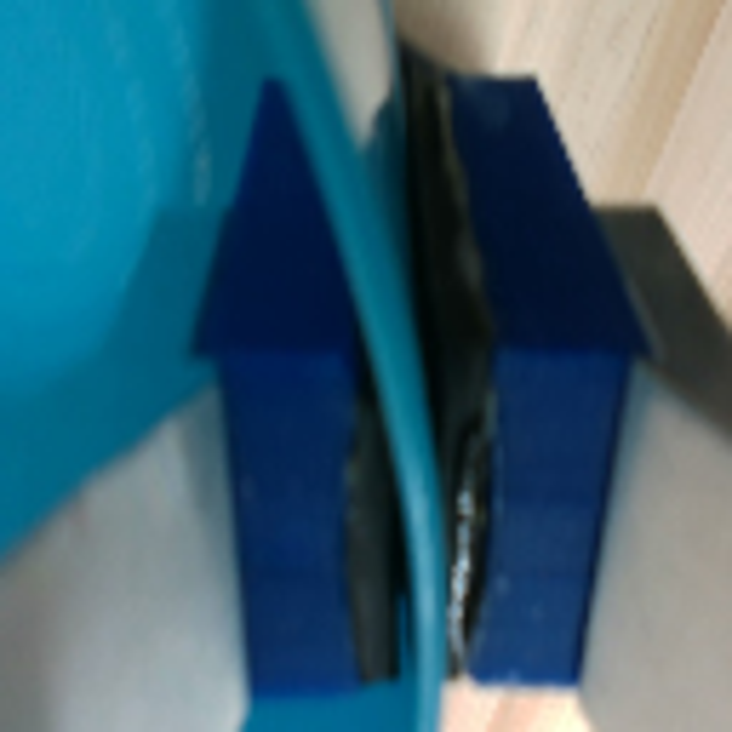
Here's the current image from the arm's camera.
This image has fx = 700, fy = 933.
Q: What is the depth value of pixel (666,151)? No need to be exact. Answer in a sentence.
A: Pixel (666,151) lies at roughly 16 inches from the camera.
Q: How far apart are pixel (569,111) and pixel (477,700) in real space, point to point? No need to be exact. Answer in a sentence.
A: The actual distance between pixel (569,111) and pixel (477,700) is close to 15 inches.
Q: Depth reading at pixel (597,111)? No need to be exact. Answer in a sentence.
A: The camera is separated from pixel (597,111) by 16 inches.
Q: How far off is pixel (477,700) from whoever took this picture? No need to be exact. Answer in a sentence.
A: Pixel (477,700) is at a depth of 24 inches.
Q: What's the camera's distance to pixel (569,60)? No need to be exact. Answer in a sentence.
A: Along the camera's viewing axis, pixel (569,60) is 15 inches out.
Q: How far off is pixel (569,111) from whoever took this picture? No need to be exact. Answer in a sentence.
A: Pixel (569,111) has a depth from the camera of 16 inches.
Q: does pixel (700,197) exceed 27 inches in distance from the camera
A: No.
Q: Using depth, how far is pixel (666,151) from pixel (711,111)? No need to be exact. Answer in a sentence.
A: Going straight from pixel (666,151) to pixel (711,111) covers 1 inch.
